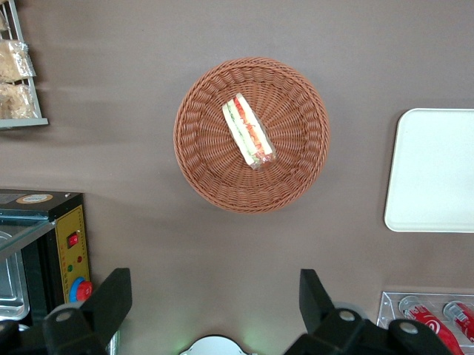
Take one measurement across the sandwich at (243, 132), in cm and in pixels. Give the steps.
True size ≈ 5.4 cm
Edge pixels: (233, 138), (261, 124)
Apparent size = sqrt((261 - 233)^2 + (138 - 124)^2) = 31 px
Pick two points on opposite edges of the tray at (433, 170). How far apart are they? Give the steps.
True size ≈ 26.8 cm
Edge pixels: (429, 109), (429, 231)
Apparent size = 231 - 109 = 122 px
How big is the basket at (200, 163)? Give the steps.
True size ≈ 29.2 cm
Edge pixels: (173, 135), (329, 135)
Apparent size = 329 - 173 = 156 px
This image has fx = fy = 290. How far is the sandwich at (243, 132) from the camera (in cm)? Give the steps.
Depth = focal length * true size / apparent size = 290 * 5.4 / 31 = 50.5 cm
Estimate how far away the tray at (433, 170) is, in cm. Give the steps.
Depth = focal length * true size / apparent size = 290 * 26.8 / 122 = 63.7 cm
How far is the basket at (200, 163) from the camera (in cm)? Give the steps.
Depth = focal length * true size / apparent size = 290 * 29.2 / 156 = 54.3 cm
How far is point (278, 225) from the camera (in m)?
0.643
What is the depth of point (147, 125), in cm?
59.4
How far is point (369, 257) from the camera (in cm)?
65.9
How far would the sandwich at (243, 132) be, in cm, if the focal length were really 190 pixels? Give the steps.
Depth = focal length * true size / apparent size = 190 * 5.4 / 31 = 33.1 cm
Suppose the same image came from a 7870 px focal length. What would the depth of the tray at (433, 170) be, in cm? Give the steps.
Depth = focal length * true size / apparent size = 7870 * 26.8 / 122 = 1728.8 cm
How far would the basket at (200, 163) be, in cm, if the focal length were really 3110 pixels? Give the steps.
Depth = focal length * true size / apparent size = 3110 * 29.2 / 156 = 582.1 cm
